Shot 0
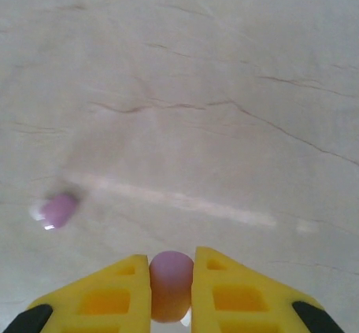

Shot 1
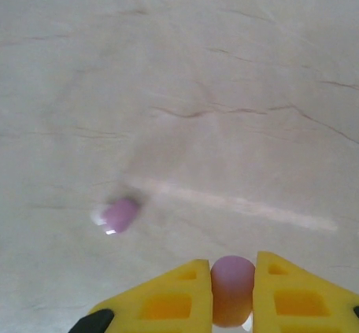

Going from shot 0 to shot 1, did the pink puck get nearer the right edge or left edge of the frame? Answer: Right edge.
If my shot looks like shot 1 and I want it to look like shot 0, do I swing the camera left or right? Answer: Right.
